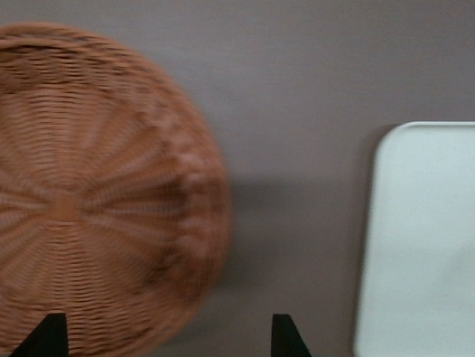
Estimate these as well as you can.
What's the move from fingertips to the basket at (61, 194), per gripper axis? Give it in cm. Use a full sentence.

The move that takes the tool tip to the basket, in its own frame, is 11.4 cm to the left, 3.6 cm up and 17.0 cm forward.

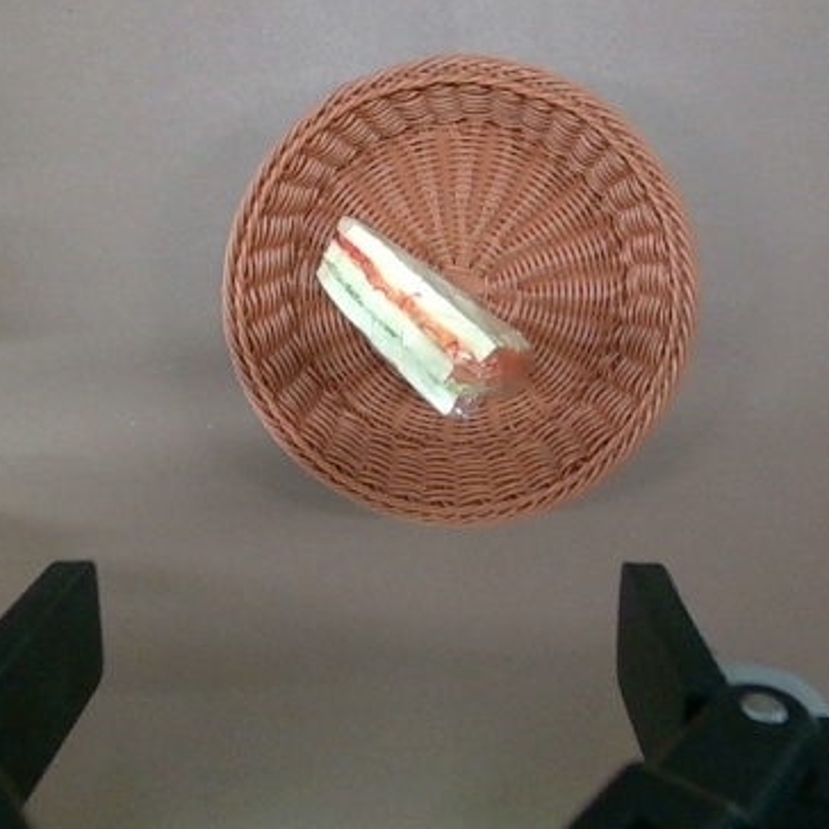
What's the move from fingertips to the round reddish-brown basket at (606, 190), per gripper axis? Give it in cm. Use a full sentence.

The move that takes the tool tip to the round reddish-brown basket, in its own frame, is 12.7 cm to the right, 5.1 cm up and 41.8 cm forward.

